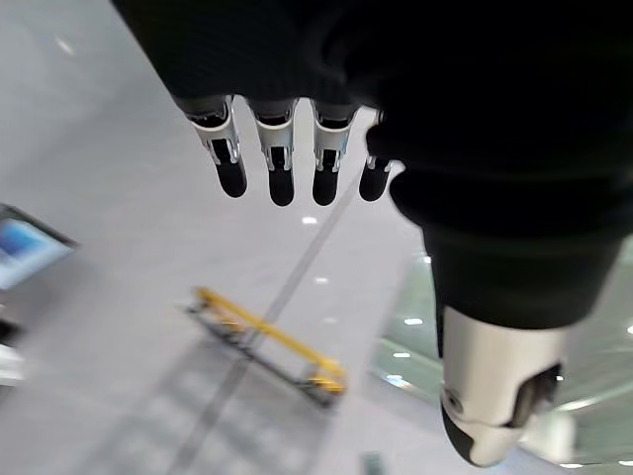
distance from camera to the surface at (45, 189)? (Unit: millimetres)
Somewhere near 902 millimetres.
From this vantage point, how far off is the surface at (343, 88)? (Unit: millimetres)
67 millimetres, roughly.
How distant is the surface at (263, 115) from the surface at (45, 189)? (Unit: millimetres)
roughly 1102 millimetres
